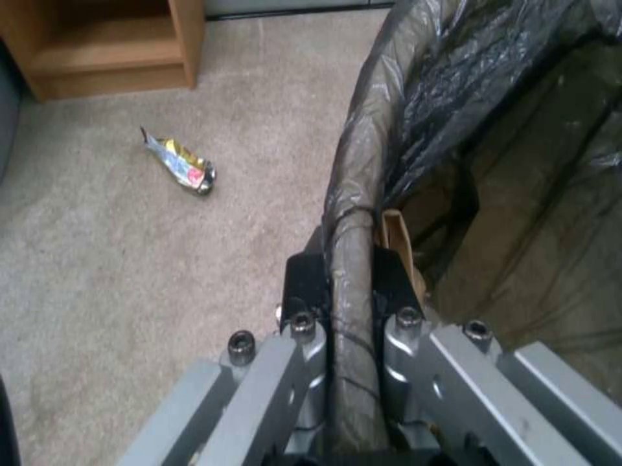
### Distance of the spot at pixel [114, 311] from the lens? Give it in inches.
20.5 in

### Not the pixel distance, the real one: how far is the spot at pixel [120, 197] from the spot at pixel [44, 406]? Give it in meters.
0.310 m

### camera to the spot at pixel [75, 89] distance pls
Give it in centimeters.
84.7 cm

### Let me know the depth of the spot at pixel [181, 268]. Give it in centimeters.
55.8 cm

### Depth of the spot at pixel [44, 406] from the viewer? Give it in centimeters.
44.8 cm

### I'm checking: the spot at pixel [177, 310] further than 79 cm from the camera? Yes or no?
no

